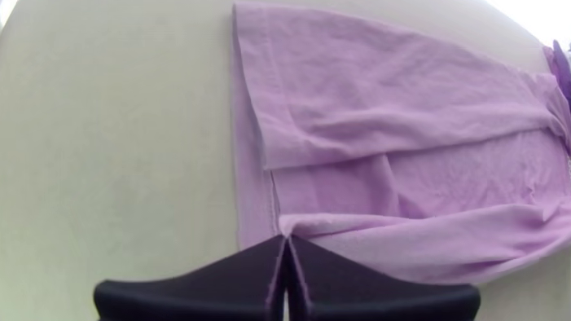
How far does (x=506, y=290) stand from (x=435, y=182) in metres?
0.16

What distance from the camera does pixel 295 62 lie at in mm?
200

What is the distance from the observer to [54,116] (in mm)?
145

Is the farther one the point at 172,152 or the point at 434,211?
the point at 434,211

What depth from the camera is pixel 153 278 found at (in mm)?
140

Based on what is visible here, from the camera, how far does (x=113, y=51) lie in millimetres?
168

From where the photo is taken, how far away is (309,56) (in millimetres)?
205

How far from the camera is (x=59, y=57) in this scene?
0.15m

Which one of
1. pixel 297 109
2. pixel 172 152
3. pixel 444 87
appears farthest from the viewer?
pixel 444 87

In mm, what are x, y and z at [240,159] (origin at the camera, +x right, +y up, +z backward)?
(-28, 1, -172)

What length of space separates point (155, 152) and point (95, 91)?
0.221 feet

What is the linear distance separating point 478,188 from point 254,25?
24.5cm

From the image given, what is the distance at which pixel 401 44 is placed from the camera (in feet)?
0.77

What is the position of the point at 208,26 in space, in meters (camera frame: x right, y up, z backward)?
(-0.058, 0.103, -0.192)

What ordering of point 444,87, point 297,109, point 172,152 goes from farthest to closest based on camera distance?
point 444,87
point 297,109
point 172,152

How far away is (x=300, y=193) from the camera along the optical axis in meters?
0.17

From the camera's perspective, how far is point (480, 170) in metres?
0.23

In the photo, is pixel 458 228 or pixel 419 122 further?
pixel 419 122

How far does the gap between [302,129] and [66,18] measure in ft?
0.74

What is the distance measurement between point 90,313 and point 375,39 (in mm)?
303

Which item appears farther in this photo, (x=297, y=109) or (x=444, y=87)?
(x=444, y=87)

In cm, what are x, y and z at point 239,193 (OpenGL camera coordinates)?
(-2.7, -2.0, -16.7)

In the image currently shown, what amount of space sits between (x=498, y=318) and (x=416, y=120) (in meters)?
0.23
